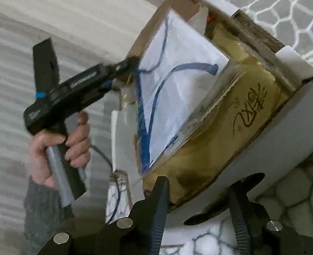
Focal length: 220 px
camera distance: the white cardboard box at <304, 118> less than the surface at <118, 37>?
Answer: Yes
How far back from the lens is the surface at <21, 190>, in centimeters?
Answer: It's about 47.6 centimeters away.
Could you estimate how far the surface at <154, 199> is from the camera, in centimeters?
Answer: 9.9 centimeters or so.
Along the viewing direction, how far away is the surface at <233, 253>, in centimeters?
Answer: It's 13.6 centimeters away.
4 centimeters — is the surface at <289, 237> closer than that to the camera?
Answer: No
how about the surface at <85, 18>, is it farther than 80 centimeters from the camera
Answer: No
